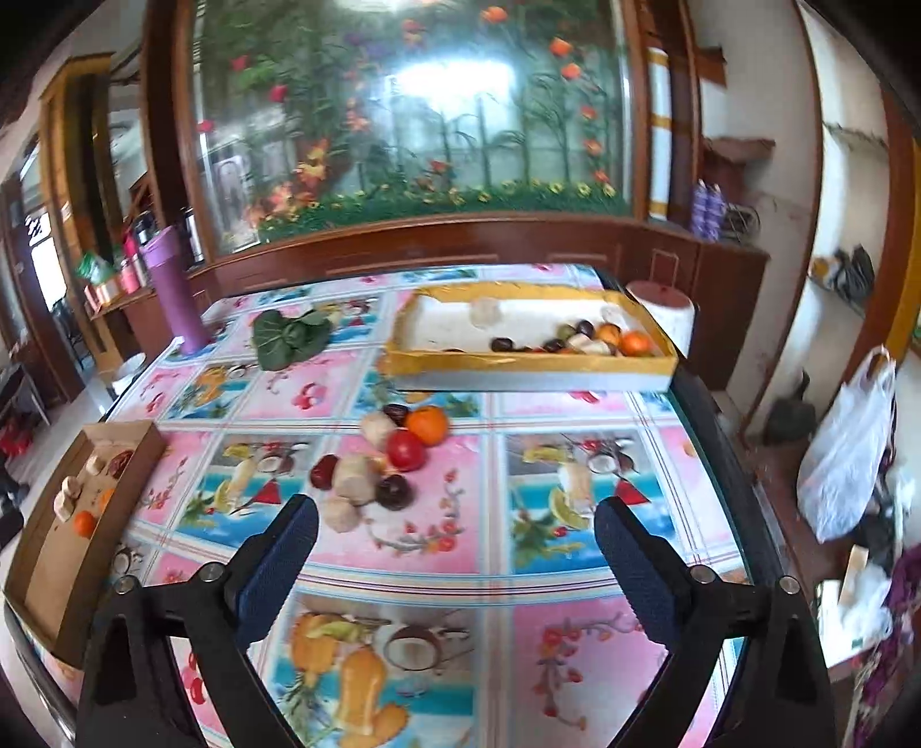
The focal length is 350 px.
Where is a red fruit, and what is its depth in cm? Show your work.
Pixel: (406, 450)
Edge pixels: (389, 436), (421, 468)
Span in pixels = sqrt((421 - 389)^2 + (468 - 436)^2) = 45 px
Real span ≈ 3.5 cm
Distance from the camera = focal length * real span / span in pixels = 350 * 3.5 / 45 = 27.2 cm
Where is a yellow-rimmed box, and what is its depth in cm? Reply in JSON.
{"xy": [529, 362], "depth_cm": 30.9}
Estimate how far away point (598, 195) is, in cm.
108.7
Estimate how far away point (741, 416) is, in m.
1.248
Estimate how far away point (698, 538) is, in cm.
19.6
